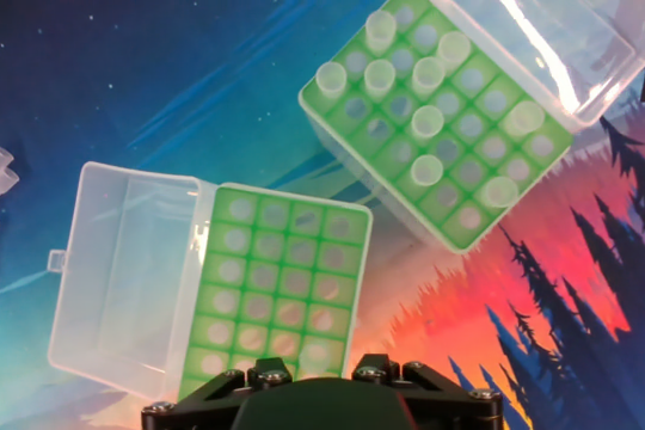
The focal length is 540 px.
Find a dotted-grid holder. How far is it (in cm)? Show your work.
Location: (287, 246)
Edge pixels: (199, 288), (353, 316)
Span in pixels = √((353 - 199)² + (316 - 288)²) = 157 px
True span ≈ 8.3 cm
Distance = focal length × true span / span in pixels = 540 × 8.3 / 157 = 28.5 cm
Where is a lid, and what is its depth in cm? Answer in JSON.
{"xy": [573, 47], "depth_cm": 41.5}
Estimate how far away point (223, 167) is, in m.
0.425
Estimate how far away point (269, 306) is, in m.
0.287
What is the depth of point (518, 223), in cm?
41.4
